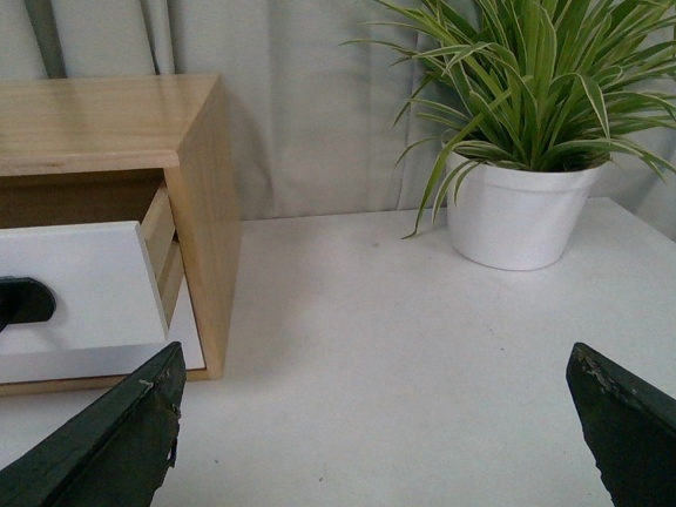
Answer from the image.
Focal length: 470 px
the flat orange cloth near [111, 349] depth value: no flat orange cloth visible
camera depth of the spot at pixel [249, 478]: 33.4 cm
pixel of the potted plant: [528, 137]
